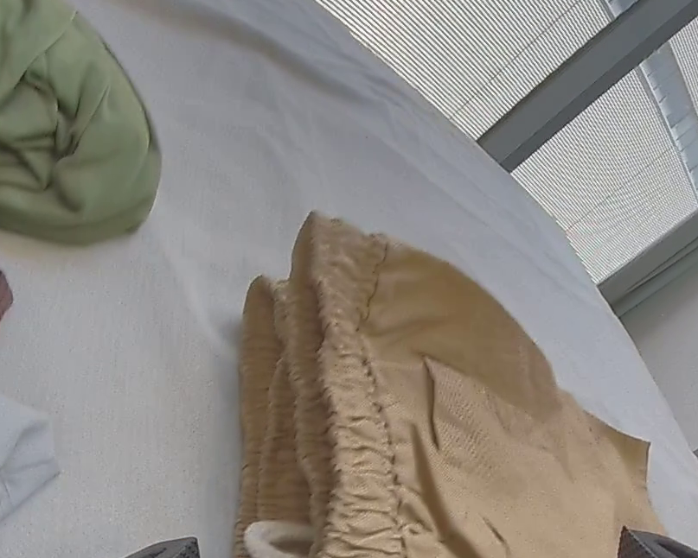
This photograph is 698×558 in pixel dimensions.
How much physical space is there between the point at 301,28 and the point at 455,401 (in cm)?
63.0

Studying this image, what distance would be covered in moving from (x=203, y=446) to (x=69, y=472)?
45 millimetres

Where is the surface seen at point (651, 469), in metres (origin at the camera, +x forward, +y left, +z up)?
(0.458, -0.381, -0.238)

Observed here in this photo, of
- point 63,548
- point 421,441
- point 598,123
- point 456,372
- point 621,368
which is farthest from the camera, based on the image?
point 598,123

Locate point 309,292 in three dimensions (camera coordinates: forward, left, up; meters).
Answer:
(0.153, 0.014, -0.004)

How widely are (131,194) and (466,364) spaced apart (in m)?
0.18

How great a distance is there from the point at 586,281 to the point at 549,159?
1.792ft

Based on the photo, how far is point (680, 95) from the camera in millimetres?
1314

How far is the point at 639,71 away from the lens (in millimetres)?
1244

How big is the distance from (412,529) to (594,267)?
208.7 cm

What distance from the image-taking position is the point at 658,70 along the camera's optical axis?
1.24 meters

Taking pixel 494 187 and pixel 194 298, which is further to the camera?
pixel 494 187

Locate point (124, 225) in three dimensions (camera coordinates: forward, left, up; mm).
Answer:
(173, 90, 22)

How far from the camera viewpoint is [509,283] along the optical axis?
507mm

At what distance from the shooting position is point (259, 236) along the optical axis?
0.24 m

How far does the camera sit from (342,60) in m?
0.68

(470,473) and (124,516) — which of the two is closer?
(124,516)

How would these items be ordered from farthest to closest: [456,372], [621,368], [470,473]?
[621,368], [456,372], [470,473]

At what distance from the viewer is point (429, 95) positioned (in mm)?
1319

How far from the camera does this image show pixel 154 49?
0.28 meters

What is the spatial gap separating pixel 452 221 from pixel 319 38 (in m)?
0.41

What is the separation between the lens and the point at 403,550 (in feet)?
0.35

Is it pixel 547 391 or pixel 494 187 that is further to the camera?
pixel 494 187
